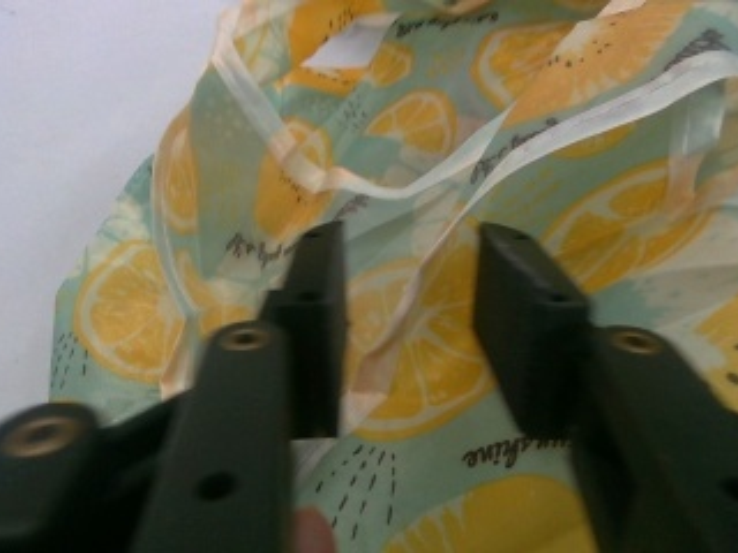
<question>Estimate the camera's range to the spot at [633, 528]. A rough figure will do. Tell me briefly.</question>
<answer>56 millimetres or so.</answer>
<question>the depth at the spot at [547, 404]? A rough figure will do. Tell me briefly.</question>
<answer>That's 81 millimetres.</answer>
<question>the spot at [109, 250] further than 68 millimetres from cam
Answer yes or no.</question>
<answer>yes</answer>
